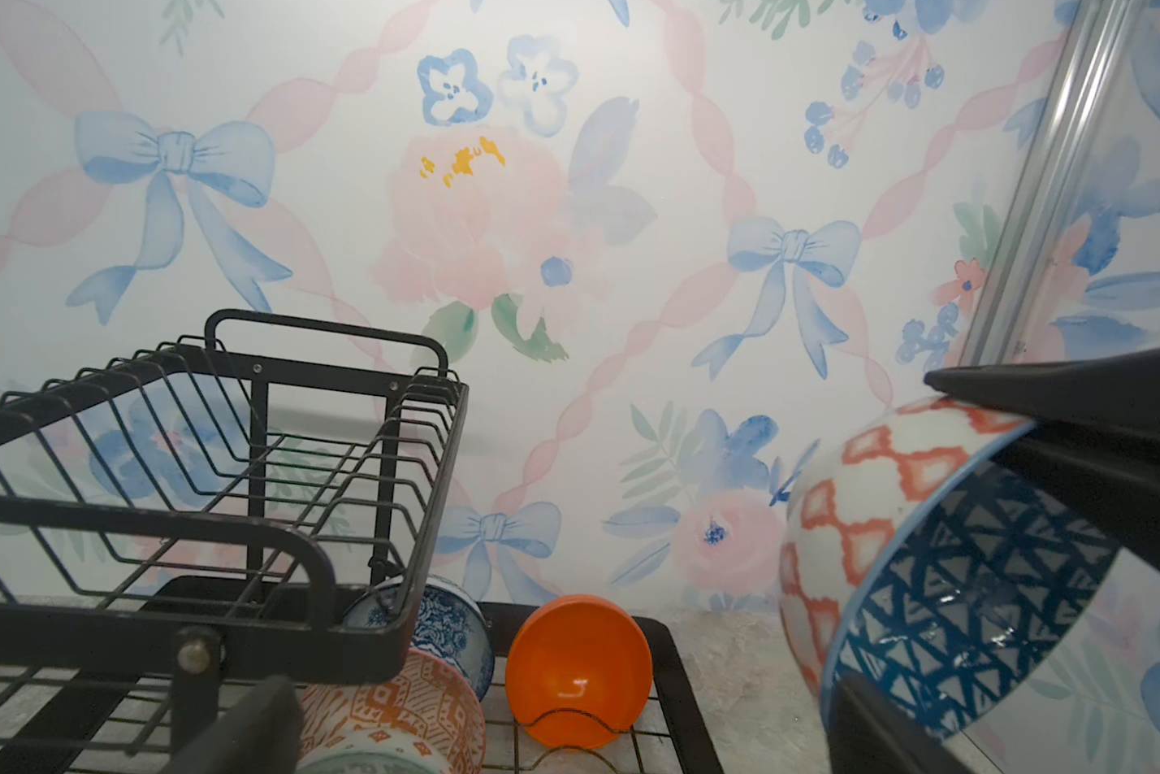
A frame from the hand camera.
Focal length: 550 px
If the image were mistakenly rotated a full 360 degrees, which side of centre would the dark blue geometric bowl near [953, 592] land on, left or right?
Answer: right
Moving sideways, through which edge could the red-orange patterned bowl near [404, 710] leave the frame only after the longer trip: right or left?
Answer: right
